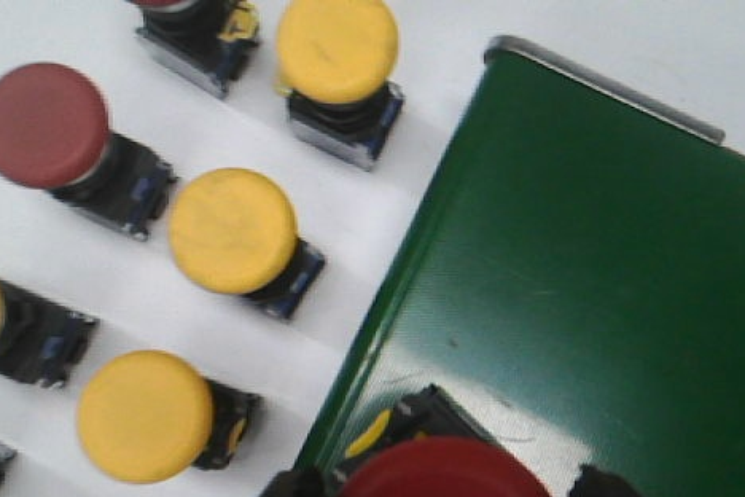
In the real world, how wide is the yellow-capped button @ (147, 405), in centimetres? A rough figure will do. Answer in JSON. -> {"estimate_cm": 4}
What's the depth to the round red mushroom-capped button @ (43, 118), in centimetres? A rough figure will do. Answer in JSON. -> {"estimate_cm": 23}
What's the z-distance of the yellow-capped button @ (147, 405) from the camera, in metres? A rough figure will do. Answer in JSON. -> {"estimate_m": 0.23}
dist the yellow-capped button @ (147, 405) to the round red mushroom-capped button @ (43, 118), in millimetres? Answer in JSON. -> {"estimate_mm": 91}
